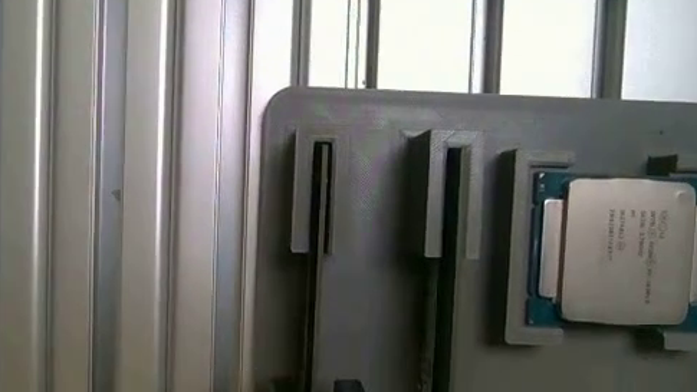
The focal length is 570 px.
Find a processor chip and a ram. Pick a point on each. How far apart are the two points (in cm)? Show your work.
Processor chip: at (620, 247), depth ≈ 16.3 cm
Ram: at (312, 306), depth ≈ 17.2 cm
Gap in the image plane ≈ 9.1 cm
Depth gap = 17.2 - 16.3 = 0.9 cm
Distance = √(gap in the image plane² + depth gap²) = √(9.1² + 0.9²) = 9.1 cm
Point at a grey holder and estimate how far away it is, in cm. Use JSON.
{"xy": [384, 175], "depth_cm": 17.9}
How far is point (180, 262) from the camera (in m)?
0.188
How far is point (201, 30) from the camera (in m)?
0.185
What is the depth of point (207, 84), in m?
0.185
